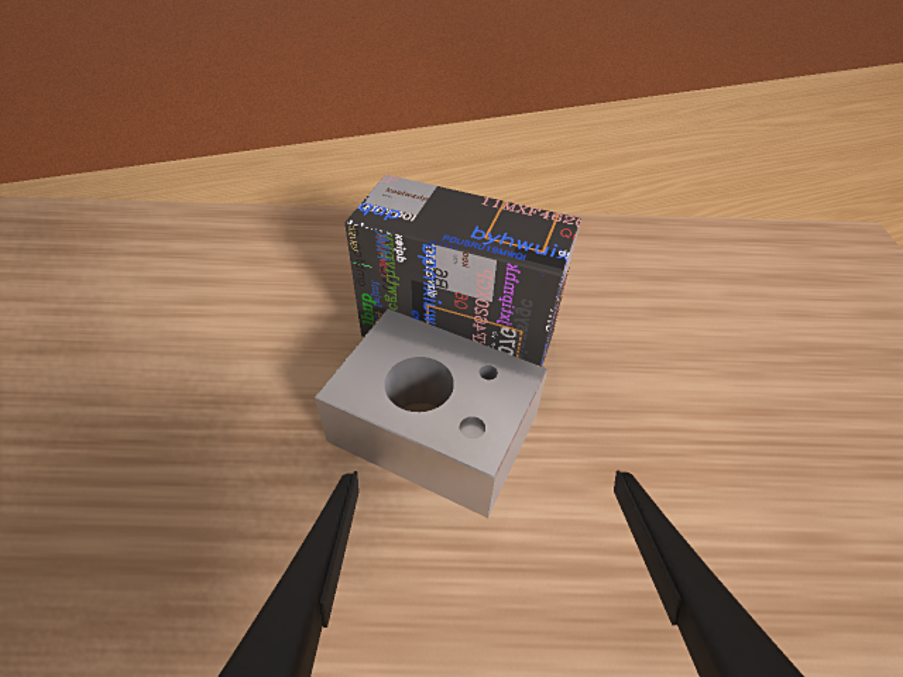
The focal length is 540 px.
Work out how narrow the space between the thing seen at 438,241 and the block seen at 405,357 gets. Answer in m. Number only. 0.005
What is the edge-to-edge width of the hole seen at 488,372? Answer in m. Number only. 0.007
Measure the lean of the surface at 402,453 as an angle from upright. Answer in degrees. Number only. 0
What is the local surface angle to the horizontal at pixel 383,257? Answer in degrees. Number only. 90
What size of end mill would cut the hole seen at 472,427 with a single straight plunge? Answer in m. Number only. 0.010
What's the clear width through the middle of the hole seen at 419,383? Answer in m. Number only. 0.027
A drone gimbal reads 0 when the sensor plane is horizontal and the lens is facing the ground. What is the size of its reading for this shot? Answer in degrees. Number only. 42
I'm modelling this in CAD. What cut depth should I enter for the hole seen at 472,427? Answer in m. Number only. 0.003
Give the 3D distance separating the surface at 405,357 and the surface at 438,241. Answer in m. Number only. 0.048
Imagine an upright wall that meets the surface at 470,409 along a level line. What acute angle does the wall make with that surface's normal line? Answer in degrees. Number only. 1
